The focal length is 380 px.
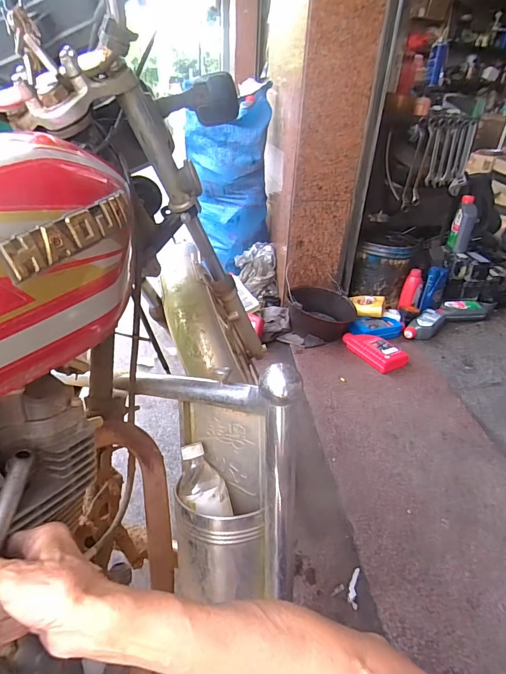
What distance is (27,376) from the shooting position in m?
0.323

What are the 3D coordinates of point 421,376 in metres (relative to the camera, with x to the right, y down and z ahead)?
(0.599, 0.141, 1.354)

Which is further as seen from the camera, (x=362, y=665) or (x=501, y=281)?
(x=501, y=281)

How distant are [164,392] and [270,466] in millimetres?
191

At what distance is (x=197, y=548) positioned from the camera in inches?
18.52

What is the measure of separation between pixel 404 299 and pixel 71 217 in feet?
4.975

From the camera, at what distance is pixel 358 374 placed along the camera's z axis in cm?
134.1

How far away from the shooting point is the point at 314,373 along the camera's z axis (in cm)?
132.5

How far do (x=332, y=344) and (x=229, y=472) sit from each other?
3.347 feet

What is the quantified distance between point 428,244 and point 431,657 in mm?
1501

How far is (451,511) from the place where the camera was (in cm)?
91.8

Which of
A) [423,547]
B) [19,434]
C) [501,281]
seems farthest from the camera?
[501,281]

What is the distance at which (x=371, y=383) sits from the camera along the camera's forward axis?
130.2 centimetres

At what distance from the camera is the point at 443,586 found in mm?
763

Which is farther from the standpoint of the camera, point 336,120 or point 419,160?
point 419,160

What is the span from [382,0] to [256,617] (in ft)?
4.778

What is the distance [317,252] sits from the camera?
4.995 feet

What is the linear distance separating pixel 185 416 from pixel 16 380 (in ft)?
0.868

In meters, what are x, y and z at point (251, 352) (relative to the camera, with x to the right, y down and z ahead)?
(-0.003, 0.038, 0.917)

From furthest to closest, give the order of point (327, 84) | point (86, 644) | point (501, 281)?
point (501, 281) > point (327, 84) > point (86, 644)

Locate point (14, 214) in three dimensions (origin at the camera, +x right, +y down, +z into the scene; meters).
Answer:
(-0.179, -0.092, 0.286)

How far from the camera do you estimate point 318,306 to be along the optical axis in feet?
5.400

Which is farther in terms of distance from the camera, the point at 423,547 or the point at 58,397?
the point at 423,547
